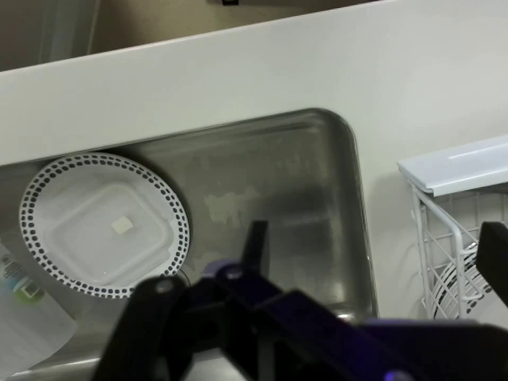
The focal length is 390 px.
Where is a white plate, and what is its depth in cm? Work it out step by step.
Pixel: (105, 225)
Edges: (24, 194), (184, 257)
Size in the image = √((184 - 24)² + (257 - 194)²) = 172 px
Physical size ≈ 26.4 cm
Distance from the camera = focal length × physical size / size in the image = 390 × 26.4 / 172 = 59.9 cm
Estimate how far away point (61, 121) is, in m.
0.47
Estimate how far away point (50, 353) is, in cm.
65.1
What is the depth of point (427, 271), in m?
0.54
